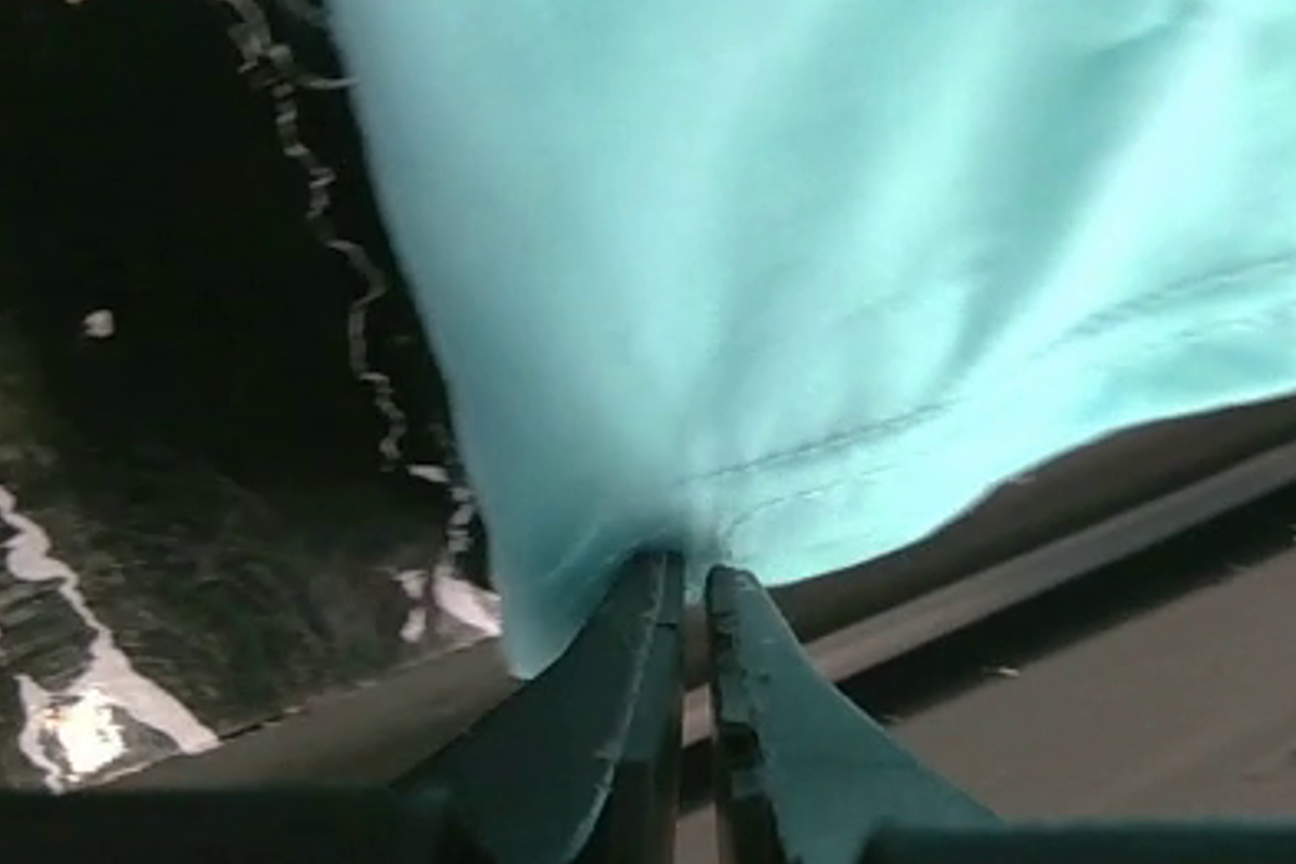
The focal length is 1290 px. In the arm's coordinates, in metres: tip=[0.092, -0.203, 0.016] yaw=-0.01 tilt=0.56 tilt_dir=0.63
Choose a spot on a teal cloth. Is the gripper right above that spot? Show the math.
Teal cloth: pixel (862, 24)
Spot straight below the gripper: (694, 597)
Gap right in the image ≈ 0.019 m
Gap up in the image ≈ 0.062 m
Image right, in the arm's axes = (cos(yaw), sin(yaw)) = (cos(-0.01), sin(-0.01)) = (1.000, -0.010)
Image up, in the arm's axes = (-sin(yaw), cos(yaw)) = (0.010, 1.000)
Move = gap right * image right + gap up * image up = 0.019 * (1.000, -0.010) + 0.062 * (0.010, 1.000) = (0.020, 0.062) m
Target = tip + move = (0.092, -0.203) + (0.020, 0.062) = (0.112, -0.141) m
Distance to move = sqrt(0.020^2 + 0.062^2) = 0.065 m
Lined up (within 0.02 m)? 0.065 >= 0.02, so no
